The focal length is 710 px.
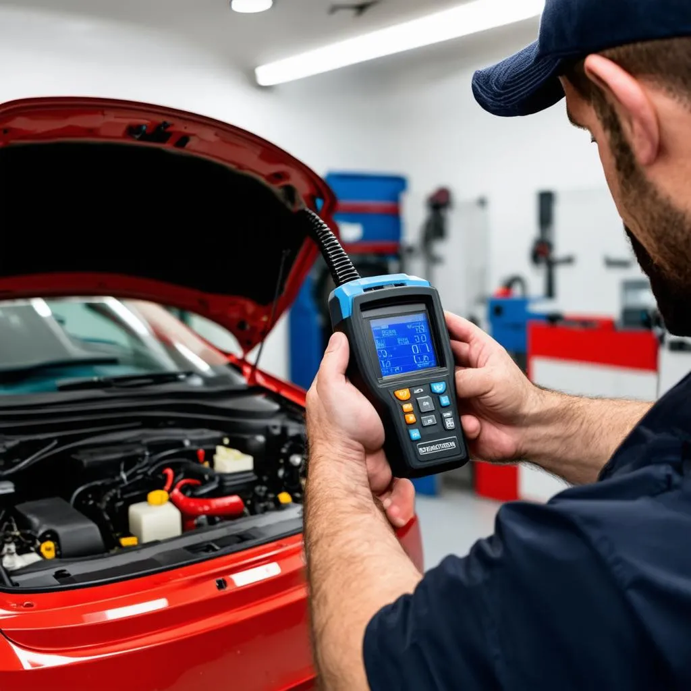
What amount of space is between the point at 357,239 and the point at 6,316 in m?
3.06

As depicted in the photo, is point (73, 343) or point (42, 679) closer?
point (42, 679)

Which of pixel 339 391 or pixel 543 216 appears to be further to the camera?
pixel 543 216

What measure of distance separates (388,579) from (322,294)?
13.9 feet

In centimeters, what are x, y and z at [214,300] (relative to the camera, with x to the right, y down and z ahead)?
(-41, -14, 220)

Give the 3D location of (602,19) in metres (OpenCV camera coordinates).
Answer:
(0.24, -0.30, 0.66)

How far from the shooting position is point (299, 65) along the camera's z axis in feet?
15.8

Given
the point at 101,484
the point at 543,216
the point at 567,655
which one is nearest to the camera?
the point at 567,655

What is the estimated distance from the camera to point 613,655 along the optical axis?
0.58 m

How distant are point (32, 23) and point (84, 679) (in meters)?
4.28

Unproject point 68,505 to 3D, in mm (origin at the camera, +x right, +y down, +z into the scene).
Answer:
(-613, 354, 1567)

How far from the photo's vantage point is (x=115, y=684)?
1.10 meters

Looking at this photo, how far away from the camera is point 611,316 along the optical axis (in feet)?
13.5

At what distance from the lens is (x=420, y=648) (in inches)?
24.6

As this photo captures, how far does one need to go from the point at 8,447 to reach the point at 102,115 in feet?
2.70

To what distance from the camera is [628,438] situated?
76 cm

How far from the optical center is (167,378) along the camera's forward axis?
2.10 meters

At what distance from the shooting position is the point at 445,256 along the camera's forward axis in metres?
4.94

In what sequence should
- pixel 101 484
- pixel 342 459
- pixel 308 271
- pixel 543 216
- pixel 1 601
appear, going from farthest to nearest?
pixel 543 216, pixel 308 271, pixel 101 484, pixel 1 601, pixel 342 459

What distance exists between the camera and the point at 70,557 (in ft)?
4.66

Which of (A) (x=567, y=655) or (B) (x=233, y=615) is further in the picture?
(B) (x=233, y=615)

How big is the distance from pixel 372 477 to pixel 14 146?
3.39ft

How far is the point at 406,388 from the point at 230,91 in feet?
15.3
